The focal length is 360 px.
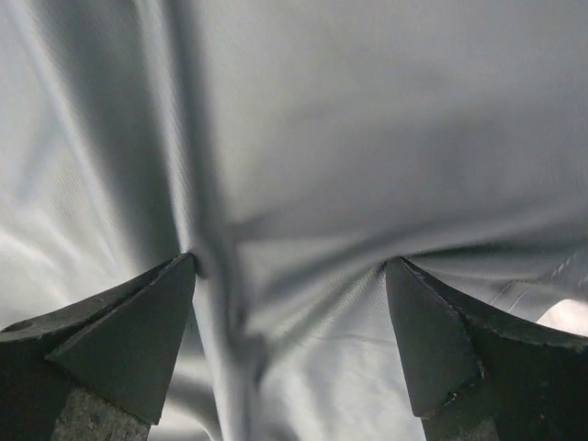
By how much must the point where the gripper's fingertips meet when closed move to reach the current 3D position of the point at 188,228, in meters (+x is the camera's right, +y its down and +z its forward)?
(-0.044, -0.014, 0.009)

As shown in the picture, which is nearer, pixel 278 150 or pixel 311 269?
pixel 278 150

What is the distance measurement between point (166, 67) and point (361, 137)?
0.254 ft

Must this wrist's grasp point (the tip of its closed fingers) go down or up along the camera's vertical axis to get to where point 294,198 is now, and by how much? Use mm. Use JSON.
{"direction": "up", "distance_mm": 27}

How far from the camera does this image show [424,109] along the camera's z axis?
0.12m

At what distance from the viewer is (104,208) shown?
0.518 ft

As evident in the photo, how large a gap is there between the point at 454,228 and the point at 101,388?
0.12m

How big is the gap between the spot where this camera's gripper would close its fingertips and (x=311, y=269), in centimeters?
1.6

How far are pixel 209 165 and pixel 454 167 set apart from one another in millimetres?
95

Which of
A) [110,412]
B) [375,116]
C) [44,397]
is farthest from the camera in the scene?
[375,116]

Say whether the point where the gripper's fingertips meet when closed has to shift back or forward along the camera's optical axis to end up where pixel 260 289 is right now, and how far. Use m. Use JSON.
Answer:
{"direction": "forward", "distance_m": 0.024}

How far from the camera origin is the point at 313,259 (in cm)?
15.9

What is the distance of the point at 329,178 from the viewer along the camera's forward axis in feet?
0.46

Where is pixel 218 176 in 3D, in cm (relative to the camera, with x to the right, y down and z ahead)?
(-3.5, -1.8, 15.0)

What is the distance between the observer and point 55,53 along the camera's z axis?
0.460 ft

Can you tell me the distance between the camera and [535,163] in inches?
4.75

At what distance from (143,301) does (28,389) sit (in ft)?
0.14

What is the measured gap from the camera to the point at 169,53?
0.433 ft

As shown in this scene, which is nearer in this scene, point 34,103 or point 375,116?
point 375,116

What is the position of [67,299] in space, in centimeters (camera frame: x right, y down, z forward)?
(-13.9, 4.7, 21.1)

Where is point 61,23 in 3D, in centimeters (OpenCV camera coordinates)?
(-9.0, -7.4, 13.4)

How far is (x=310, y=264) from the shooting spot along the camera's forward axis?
160mm

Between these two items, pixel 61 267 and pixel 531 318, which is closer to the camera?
pixel 531 318

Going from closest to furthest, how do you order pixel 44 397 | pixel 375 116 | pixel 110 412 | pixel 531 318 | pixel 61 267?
pixel 44 397 < pixel 110 412 < pixel 375 116 < pixel 531 318 < pixel 61 267

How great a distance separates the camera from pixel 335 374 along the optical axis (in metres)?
0.19

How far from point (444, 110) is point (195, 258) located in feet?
0.39

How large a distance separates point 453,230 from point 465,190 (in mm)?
17
